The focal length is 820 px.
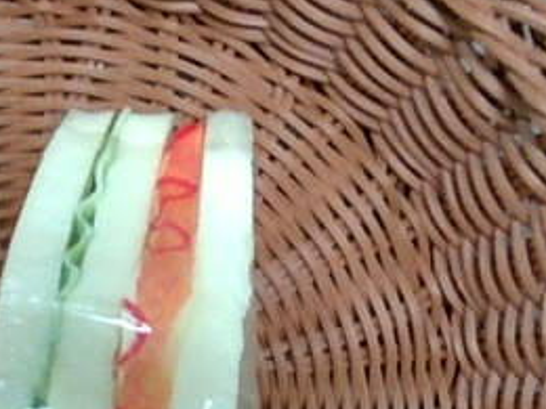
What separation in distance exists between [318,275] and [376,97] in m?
0.048

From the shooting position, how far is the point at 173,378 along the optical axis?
0.480 ft

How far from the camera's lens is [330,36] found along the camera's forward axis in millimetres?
207

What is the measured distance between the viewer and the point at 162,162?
178 millimetres

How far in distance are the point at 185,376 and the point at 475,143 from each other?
94 mm

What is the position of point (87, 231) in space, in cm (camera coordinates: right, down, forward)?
(-3.8, 0.5, 16.5)

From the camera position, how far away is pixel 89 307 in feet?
0.502

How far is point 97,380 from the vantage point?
0.471ft

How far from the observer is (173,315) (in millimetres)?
154

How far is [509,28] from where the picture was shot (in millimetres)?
186

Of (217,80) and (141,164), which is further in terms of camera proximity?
(217,80)

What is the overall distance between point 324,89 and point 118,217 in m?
0.079

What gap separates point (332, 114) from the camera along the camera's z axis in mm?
224

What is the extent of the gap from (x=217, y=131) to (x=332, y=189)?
48 mm

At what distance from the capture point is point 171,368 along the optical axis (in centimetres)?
14.7

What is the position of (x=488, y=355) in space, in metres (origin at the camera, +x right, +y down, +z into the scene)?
(0.055, 0.040, 0.220)

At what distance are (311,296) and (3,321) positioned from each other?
0.313 feet

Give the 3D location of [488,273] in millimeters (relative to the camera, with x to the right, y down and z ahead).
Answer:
(53, 18, 215)

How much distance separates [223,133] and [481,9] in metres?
0.058

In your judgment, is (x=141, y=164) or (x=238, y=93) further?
(x=238, y=93)
